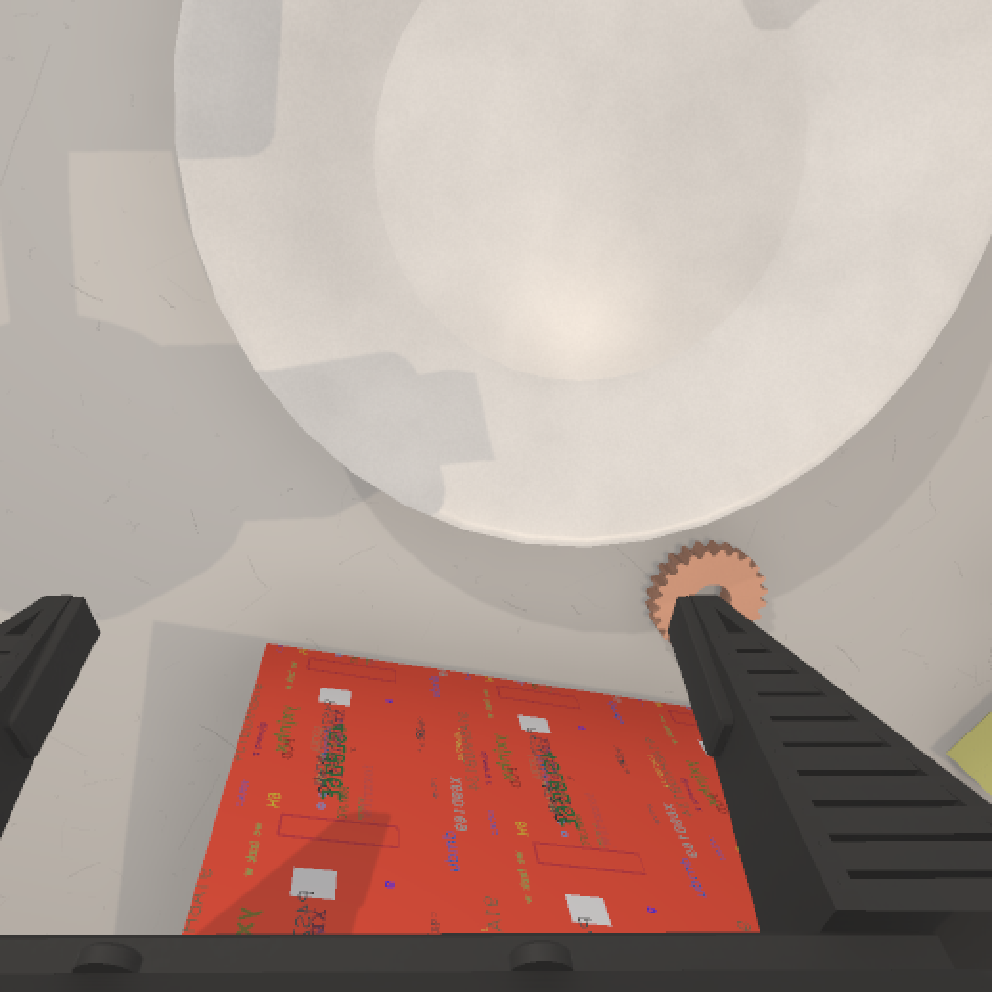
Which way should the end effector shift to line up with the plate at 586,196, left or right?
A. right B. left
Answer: A
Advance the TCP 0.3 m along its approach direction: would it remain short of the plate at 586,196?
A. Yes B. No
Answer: B
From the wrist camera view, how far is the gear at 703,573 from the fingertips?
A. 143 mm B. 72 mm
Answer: A
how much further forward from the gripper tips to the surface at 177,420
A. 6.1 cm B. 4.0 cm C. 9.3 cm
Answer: C
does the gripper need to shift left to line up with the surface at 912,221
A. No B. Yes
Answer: A
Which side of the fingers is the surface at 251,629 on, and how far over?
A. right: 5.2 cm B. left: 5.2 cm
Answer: B
